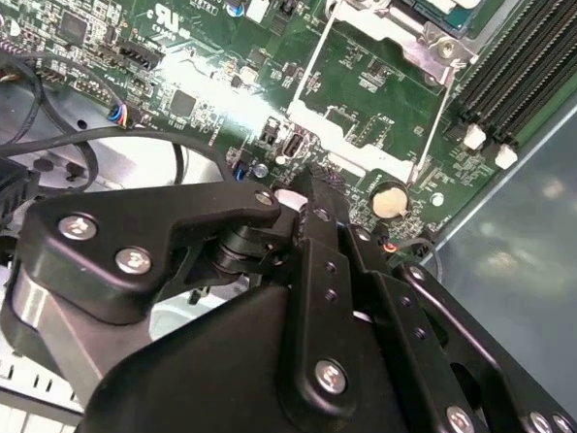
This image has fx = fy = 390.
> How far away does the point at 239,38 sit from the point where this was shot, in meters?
0.177 m.
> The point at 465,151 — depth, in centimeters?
20.0 cm.
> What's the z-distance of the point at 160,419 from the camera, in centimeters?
5.1 cm.
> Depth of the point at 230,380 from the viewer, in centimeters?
6.1 cm.
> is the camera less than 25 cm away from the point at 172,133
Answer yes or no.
Yes.
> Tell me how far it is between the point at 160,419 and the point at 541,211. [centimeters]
20.8 cm.
